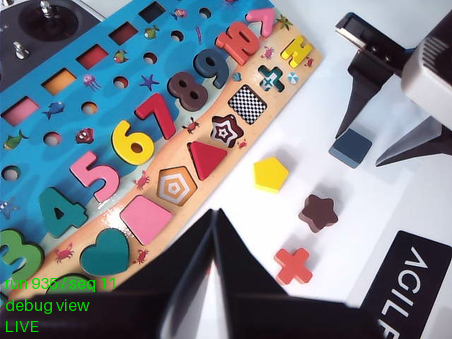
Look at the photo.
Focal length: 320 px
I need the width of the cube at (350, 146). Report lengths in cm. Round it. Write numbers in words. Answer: Three centimetres
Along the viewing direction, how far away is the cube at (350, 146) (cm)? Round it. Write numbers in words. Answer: Thirty-four centimetres
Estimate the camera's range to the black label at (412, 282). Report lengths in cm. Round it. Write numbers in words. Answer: Twenty-nine centimetres
